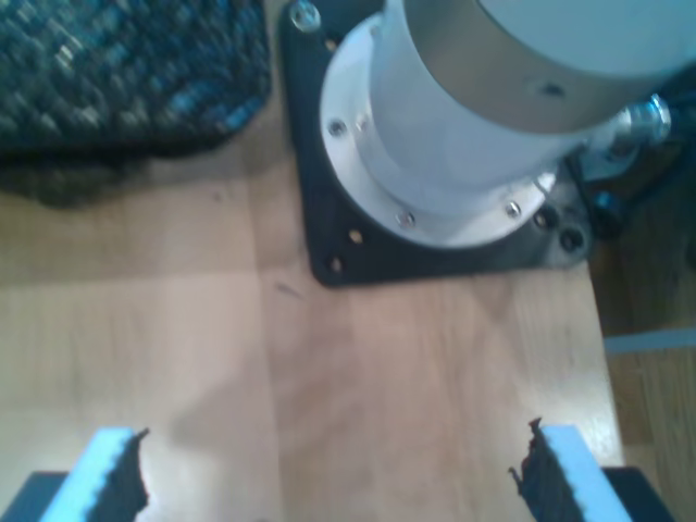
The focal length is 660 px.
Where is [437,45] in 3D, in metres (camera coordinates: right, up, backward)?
(0.027, 0.067, -0.201)

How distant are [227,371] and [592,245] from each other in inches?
7.53

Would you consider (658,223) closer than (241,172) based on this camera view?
No

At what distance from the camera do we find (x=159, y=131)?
0.727 feet

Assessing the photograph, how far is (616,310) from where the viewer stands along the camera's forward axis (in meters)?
1.175

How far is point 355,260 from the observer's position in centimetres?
31.8

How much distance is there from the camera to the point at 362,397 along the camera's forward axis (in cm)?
31.3

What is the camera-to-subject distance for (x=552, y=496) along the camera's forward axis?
0.372 feet

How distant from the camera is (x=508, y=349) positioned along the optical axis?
12.93 inches

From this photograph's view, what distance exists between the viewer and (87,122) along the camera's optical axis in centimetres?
21.6

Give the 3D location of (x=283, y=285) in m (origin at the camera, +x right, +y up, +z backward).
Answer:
(-0.031, -0.009, -0.315)

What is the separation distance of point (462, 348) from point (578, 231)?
0.279 feet

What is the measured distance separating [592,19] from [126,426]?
0.807ft

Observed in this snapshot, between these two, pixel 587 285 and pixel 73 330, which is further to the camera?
pixel 587 285

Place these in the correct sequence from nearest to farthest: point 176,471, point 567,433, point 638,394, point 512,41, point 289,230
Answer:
point 567,433, point 512,41, point 176,471, point 289,230, point 638,394

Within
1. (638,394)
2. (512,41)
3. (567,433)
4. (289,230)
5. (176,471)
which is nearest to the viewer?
(567,433)

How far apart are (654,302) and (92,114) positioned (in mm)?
1156

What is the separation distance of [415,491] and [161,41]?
8.70 inches

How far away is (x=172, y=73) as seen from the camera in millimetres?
222

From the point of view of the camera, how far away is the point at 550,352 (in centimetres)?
33.2

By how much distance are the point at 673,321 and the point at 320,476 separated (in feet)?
3.475

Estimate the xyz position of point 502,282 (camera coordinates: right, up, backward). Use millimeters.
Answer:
(77, -8, -333)
